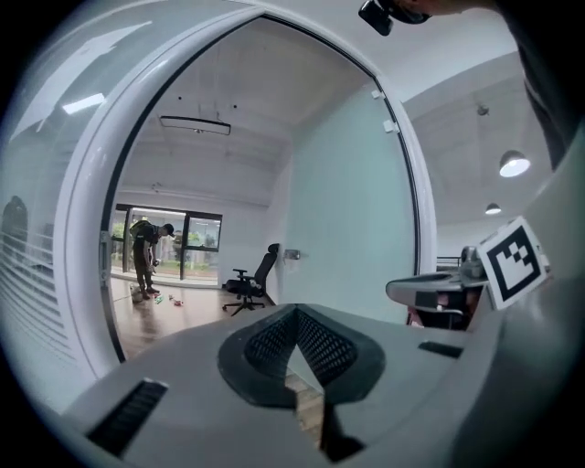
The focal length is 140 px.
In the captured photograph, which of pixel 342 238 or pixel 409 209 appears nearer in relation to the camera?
pixel 409 209

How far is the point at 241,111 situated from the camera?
2001 millimetres

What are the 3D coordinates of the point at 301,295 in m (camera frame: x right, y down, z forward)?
(0.064, 0.475, 1.009)

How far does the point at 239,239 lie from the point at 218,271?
38.69 inches

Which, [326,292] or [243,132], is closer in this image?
[326,292]

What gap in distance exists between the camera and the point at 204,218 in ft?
10.535

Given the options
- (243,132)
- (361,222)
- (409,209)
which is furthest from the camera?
(243,132)

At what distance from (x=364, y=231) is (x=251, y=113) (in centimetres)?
299.5

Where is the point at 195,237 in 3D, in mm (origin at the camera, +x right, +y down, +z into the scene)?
(-2538, 77, 3144)

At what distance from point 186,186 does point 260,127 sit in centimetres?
217.8

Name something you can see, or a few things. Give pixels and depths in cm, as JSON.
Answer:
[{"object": "door", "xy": [352, 228], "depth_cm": 73.4}]

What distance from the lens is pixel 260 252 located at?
3.463m

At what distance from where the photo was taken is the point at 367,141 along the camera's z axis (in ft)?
2.198

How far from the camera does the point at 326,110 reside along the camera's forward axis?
0.967 metres

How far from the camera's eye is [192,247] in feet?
10.206

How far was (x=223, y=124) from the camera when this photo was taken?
5.659ft

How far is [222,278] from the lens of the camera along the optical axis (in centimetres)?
313.6

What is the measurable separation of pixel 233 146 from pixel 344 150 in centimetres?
318.3
